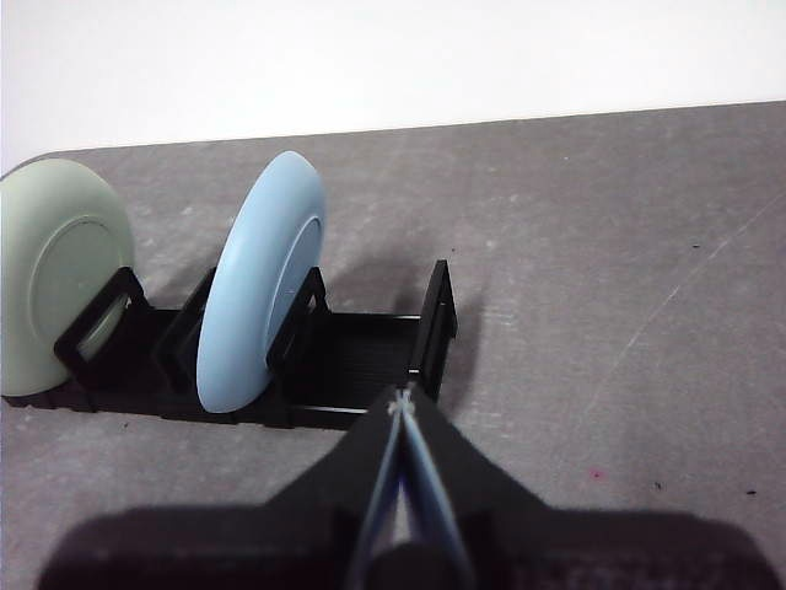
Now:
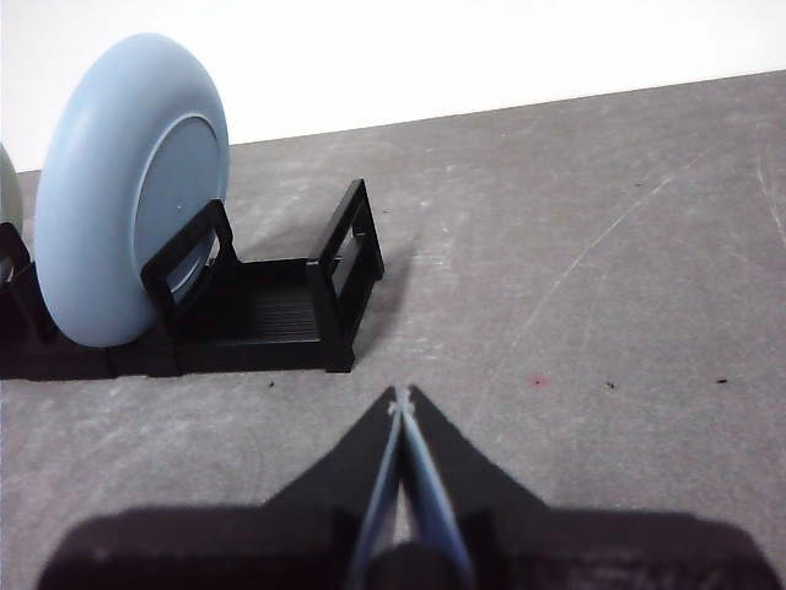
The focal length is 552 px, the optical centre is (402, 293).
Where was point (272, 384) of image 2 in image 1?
hidden
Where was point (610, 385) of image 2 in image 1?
[658, 485]
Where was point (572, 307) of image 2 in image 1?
[628, 395]
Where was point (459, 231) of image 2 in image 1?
[525, 285]
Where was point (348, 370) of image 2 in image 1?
hidden
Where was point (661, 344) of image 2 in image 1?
[703, 446]
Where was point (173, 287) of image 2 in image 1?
[284, 351]
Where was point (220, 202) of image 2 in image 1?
[317, 268]
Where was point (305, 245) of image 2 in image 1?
[382, 285]
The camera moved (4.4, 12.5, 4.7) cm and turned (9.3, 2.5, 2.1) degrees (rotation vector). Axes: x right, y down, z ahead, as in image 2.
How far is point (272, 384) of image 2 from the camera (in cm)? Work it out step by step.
In image 1: hidden, so can't triangulate
Depth ~ 34.2 cm
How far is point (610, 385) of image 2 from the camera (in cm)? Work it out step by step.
In image 1: (658, 485)
Lens distortion: small
Without the rotation = (658, 485) rotated by (-9.3, -2.5, -2.1) degrees = (655, 577)
Disparity in y = 577 - 385 = 192 px
Pixels from centre = 577 - 293 = 284 px
Depth = (focal length * move down - pixels from centre * move ahead) / disparity = (552 * 12.5 - 284 * 4.7) / 192 = (6900 - 1334.8) / 192 = 5565.2 / 192 = 29.0 cm
